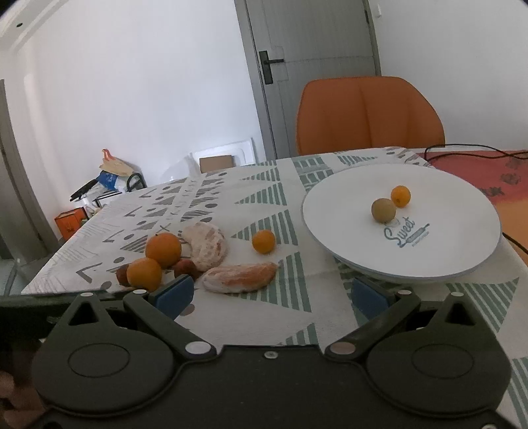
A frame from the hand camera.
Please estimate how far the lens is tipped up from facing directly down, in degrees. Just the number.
60
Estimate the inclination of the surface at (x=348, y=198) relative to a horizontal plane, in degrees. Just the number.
30
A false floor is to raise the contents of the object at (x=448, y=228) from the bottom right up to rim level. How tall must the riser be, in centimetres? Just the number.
3.5
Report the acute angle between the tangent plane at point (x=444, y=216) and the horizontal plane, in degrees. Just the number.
21
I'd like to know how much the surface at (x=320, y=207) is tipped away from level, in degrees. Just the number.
38
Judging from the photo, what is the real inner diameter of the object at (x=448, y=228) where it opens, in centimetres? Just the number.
19.6
